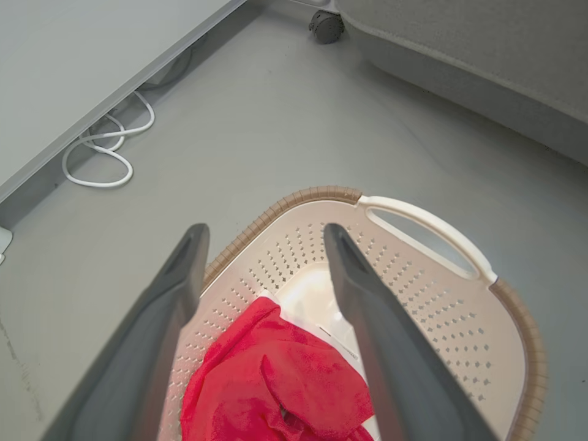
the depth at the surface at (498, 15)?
295 millimetres
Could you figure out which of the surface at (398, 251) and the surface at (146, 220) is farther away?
The surface at (146, 220)
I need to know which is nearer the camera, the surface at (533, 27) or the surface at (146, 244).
The surface at (533, 27)
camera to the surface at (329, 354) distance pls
313 millimetres
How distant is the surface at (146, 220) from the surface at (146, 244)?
41 millimetres
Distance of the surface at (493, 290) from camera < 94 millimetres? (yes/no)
No
